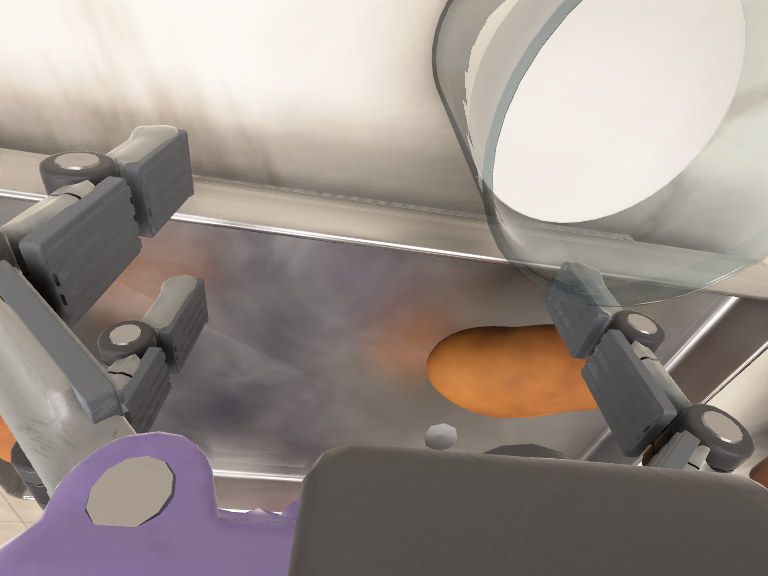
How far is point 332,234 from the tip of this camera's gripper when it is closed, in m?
0.03

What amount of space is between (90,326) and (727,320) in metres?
0.36

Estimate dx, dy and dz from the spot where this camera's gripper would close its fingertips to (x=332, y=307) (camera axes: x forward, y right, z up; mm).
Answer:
(85, -29, -21)

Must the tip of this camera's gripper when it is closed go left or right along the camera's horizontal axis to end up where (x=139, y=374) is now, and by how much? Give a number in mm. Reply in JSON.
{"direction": "left", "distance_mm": 68}

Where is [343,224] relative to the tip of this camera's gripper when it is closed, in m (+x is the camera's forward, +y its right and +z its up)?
(0.025, -0.017, 0.017)

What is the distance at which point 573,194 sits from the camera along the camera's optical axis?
0.396 ft

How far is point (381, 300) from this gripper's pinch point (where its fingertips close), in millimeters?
83

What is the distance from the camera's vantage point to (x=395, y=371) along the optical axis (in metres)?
0.28

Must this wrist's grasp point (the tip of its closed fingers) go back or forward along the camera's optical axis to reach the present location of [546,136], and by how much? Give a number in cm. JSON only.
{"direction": "back", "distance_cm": 4.3}

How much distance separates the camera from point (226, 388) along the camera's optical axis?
0.29 metres

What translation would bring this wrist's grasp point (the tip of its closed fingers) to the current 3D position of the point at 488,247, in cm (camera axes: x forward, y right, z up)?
(3.0, 4.5, 0.8)

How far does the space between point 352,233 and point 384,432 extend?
0.20 metres

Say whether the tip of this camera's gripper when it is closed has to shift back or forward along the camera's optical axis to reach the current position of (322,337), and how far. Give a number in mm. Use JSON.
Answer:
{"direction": "forward", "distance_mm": 101}

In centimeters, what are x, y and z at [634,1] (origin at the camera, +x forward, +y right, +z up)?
(9.3, 5.5, 6.3)

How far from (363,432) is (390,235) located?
196 millimetres

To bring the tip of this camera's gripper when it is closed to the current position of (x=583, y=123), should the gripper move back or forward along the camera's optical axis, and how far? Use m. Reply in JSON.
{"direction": "back", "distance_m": 0.045}

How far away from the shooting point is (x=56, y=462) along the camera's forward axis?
0.05 m

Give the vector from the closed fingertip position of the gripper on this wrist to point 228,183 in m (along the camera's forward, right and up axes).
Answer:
(0.035, -0.069, 0.037)

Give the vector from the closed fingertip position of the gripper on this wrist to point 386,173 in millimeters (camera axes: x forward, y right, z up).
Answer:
(60, 1, 48)

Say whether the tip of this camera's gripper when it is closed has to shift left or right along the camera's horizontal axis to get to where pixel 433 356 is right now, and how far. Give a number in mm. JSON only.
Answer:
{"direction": "right", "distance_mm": 24}
